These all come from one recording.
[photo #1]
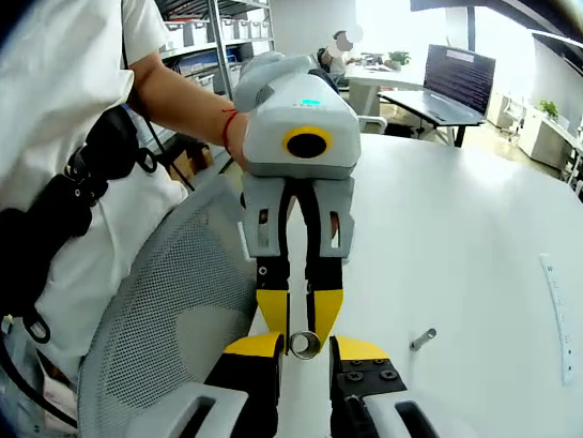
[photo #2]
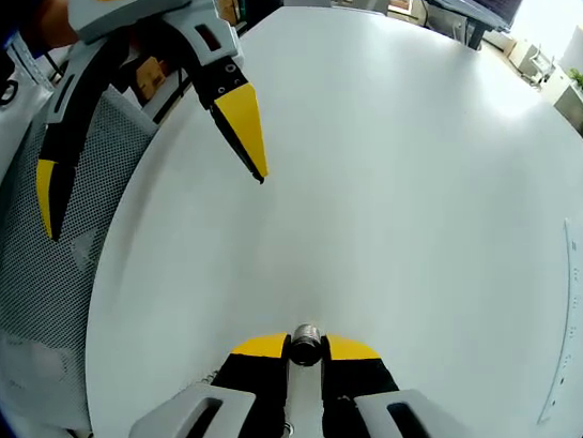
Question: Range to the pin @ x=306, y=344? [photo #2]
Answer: 92 mm

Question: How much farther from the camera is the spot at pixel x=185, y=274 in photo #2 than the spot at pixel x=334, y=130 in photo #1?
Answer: 50 mm

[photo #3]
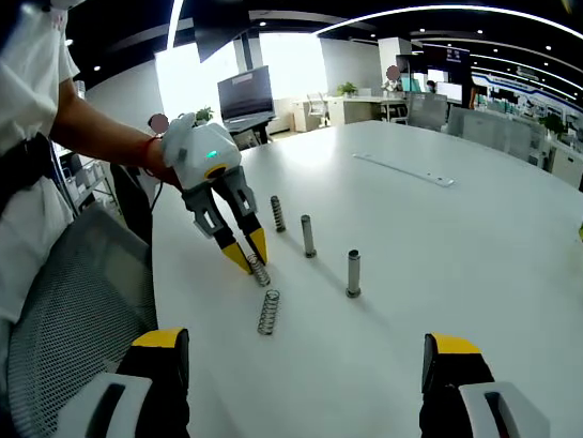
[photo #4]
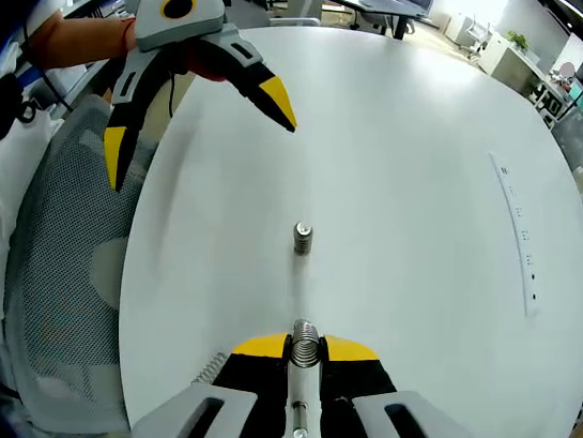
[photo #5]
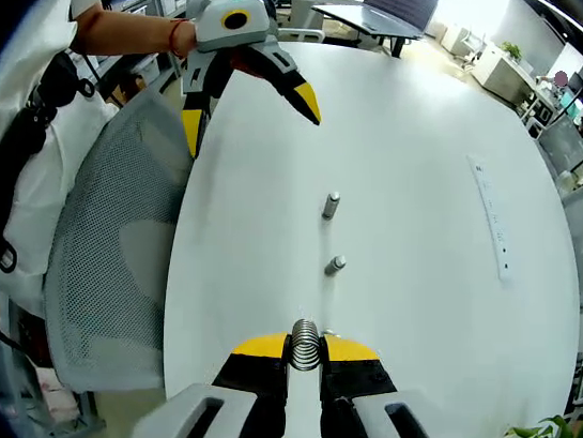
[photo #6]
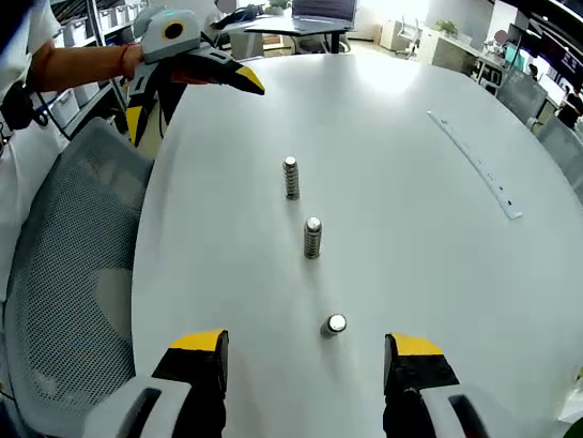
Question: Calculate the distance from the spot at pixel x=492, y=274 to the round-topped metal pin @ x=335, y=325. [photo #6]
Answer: 243 mm

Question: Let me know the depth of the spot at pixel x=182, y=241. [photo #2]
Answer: 175 mm

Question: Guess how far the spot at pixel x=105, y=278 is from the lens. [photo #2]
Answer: 169 mm

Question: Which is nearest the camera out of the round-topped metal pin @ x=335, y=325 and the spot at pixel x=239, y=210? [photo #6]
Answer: The round-topped metal pin @ x=335, y=325

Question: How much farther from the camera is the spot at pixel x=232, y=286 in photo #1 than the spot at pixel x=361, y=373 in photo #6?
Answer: 153 mm

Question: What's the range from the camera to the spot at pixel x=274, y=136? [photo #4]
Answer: 293 mm

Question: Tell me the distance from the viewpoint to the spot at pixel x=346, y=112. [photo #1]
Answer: 111 mm

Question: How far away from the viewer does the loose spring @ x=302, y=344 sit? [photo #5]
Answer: 97 mm

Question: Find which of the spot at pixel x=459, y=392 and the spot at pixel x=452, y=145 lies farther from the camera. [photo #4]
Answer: The spot at pixel x=452, y=145

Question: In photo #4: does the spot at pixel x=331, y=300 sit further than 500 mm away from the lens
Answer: No

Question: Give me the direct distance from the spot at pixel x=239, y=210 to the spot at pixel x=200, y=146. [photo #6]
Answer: 166 mm

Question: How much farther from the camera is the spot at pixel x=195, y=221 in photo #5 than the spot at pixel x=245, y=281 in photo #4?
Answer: 96 mm

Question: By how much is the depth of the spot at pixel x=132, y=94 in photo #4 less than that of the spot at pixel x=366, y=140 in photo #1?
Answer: 513 mm

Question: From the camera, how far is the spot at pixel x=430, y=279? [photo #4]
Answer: 215 mm

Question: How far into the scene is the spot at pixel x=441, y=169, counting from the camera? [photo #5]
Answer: 375 mm

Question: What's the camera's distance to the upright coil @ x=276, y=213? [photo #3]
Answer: 345 mm

